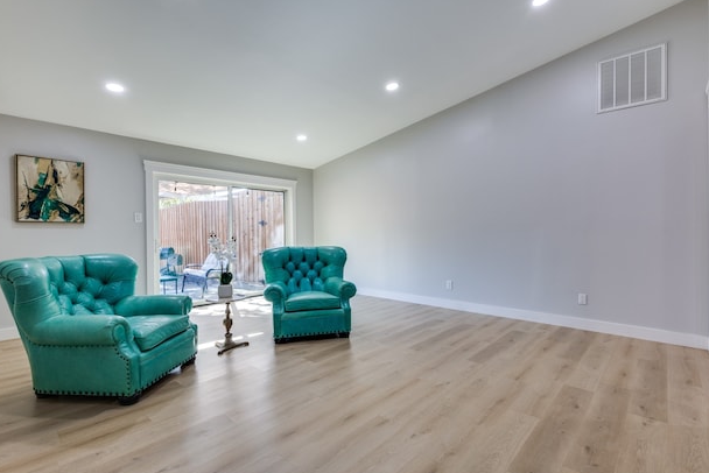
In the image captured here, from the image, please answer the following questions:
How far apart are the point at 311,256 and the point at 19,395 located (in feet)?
9.02

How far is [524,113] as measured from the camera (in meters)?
4.18

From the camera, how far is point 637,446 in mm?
1739

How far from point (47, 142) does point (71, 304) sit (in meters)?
2.44

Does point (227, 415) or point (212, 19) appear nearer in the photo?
point (227, 415)

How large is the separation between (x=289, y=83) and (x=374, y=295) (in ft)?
12.2

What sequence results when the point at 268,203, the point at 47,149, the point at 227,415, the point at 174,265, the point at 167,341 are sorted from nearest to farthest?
the point at 227,415 → the point at 167,341 → the point at 47,149 → the point at 174,265 → the point at 268,203

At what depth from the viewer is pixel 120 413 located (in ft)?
7.08

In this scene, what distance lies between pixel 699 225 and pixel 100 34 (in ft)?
18.4

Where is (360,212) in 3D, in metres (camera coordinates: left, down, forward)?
(-0.12, -0.45, 6.11)

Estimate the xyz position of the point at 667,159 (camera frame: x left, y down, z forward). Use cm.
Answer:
(-318, -79, 329)

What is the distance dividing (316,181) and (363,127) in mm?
2053

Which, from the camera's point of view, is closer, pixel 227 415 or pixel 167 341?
pixel 227 415

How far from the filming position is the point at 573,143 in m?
3.83

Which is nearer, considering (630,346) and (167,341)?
(167,341)

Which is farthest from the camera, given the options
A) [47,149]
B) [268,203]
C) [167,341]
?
[268,203]

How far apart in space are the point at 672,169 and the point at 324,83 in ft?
12.3

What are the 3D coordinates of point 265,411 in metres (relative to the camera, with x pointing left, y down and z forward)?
(0.58, 1.14, 2.13)

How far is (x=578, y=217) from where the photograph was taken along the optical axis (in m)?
3.81

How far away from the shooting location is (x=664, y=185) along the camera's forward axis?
3307mm

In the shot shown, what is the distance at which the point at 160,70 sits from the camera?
314cm

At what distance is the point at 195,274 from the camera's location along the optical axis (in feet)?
18.2

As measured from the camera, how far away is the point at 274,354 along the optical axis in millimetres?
3145
